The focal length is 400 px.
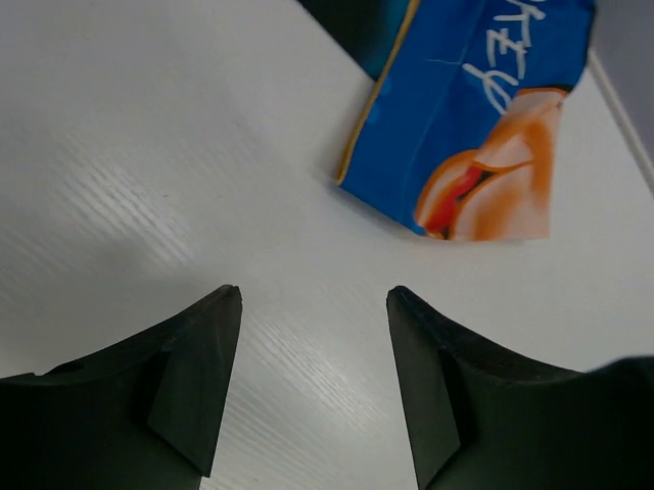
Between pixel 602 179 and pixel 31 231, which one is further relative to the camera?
pixel 602 179

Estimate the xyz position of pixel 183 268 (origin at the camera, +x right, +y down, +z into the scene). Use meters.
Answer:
(-0.077, 0.010, 0.209)

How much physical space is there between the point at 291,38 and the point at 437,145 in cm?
11.3

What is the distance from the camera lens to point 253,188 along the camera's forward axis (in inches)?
8.92

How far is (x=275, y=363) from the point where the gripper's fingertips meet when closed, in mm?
98

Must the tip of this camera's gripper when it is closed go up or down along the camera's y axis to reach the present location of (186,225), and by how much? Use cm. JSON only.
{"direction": "up", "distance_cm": 3.0}

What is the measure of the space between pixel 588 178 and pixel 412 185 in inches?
8.83

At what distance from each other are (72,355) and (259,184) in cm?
12.6

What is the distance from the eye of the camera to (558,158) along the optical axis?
13.84 inches

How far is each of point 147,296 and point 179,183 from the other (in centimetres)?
6.0

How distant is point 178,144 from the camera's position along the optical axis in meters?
0.21

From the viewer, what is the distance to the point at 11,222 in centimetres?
17.6

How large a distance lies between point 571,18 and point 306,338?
30.5 cm

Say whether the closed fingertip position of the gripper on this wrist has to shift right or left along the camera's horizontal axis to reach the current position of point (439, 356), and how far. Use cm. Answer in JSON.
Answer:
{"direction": "right", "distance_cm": 3.0}

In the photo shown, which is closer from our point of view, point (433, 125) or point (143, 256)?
point (143, 256)

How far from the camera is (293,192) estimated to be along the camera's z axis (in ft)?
0.78

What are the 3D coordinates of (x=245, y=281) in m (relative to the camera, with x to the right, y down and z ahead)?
(-0.047, 0.017, 0.223)

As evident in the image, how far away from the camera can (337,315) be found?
249 millimetres

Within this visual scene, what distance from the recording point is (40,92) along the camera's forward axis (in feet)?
0.60

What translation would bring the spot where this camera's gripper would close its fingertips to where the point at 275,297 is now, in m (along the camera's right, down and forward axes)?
(-0.026, 0.011, 0.082)

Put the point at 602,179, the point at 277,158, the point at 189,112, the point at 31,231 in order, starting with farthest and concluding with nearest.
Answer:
the point at 602,179, the point at 277,158, the point at 189,112, the point at 31,231

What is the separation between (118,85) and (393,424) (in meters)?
0.26

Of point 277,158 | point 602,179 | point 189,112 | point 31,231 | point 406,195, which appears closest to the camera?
point 31,231

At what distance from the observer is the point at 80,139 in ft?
0.62

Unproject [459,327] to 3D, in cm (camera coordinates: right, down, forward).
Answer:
(3.3, 2.0, 10.2)

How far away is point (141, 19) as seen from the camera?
0.20 m

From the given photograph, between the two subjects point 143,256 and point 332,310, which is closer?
point 143,256
